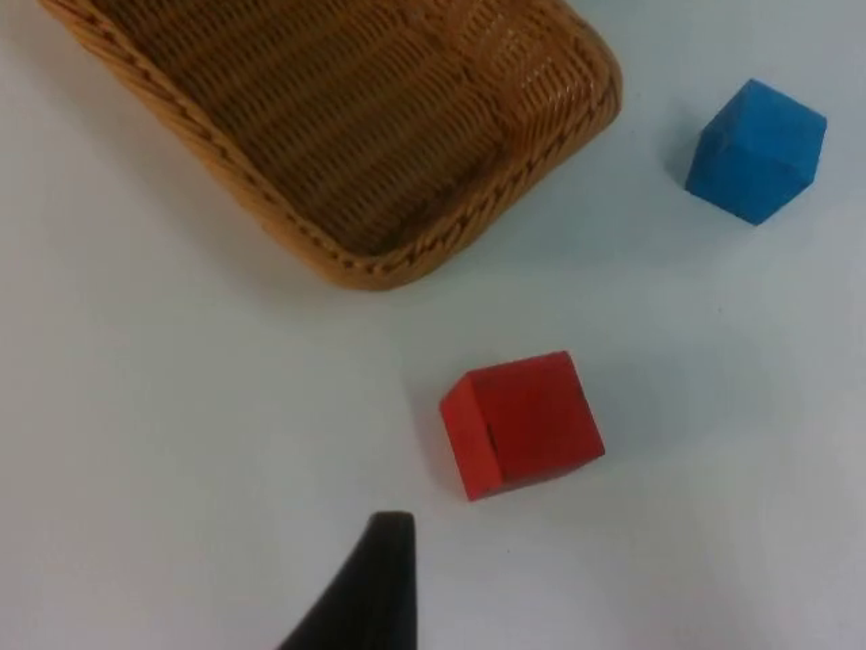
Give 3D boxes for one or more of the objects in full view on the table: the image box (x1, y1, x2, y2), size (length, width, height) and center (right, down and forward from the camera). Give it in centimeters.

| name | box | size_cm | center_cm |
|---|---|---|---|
| red cube | [441, 352, 605, 501] | [4.9, 4.9, 5.2] | [3.5, 4.7, 36.3] |
| blue cube | [686, 80, 827, 225] | [5.4, 4.9, 4.9] | [17.5, -9.3, 46.4] |

